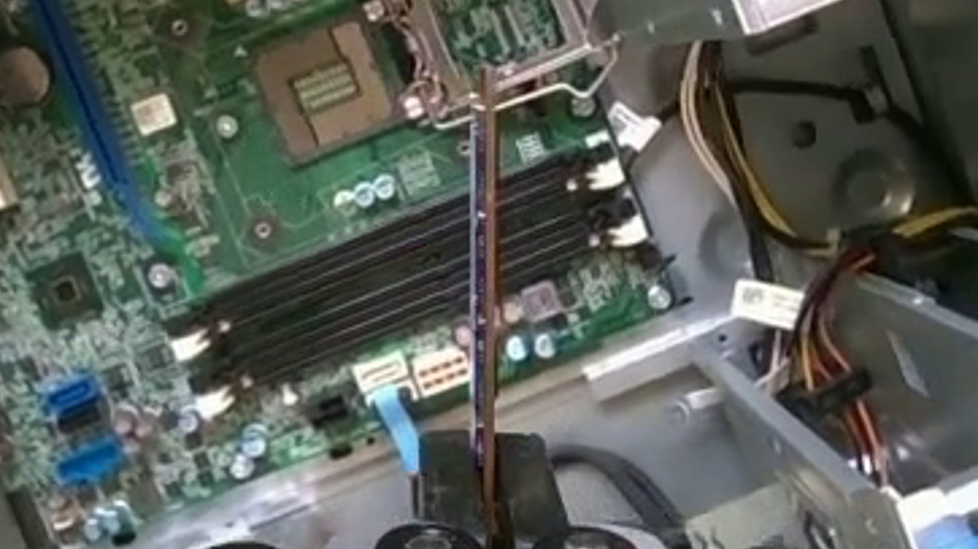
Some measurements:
**How wide is the processor chip at (325, 90), for grasping purposes in m?**
I'd estimate 0.041 metres.

